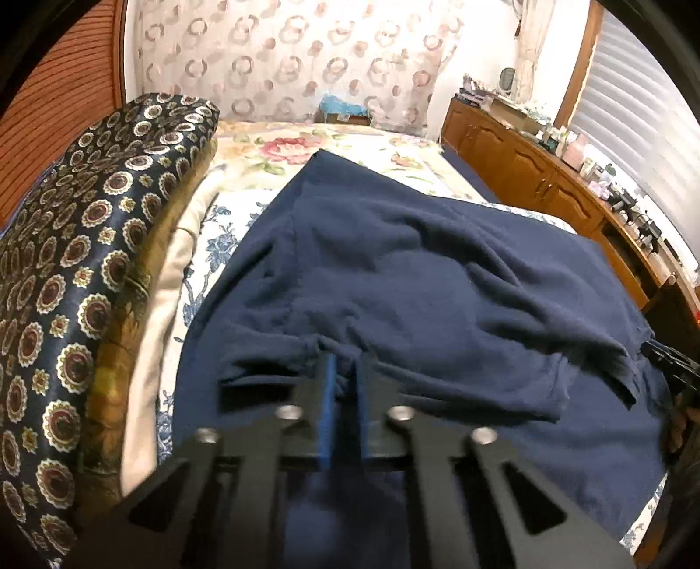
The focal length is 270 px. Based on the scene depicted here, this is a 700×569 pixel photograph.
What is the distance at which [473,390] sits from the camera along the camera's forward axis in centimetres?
12.6

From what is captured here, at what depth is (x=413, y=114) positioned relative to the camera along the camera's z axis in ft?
5.473

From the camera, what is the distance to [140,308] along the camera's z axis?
100 mm

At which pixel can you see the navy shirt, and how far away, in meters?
[416,272], 0.169 meters

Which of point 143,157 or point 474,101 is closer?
point 143,157

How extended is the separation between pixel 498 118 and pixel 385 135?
86.2cm

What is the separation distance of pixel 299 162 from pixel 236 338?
0.862 metres

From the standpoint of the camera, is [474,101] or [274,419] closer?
[274,419]

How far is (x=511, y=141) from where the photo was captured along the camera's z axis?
1.219m

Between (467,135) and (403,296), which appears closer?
(403,296)

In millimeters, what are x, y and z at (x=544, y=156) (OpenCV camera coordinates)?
(1072, -724, 1025)

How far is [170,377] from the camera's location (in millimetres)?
112

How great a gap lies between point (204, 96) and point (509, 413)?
202.7 cm

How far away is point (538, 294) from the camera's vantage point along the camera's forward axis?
6.95 inches

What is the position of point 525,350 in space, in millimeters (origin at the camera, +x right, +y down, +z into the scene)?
(118, 39, 147)

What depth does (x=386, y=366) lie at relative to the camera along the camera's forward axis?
0.128m

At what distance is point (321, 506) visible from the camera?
9.1 centimetres

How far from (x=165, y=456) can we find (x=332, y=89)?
1.989 metres
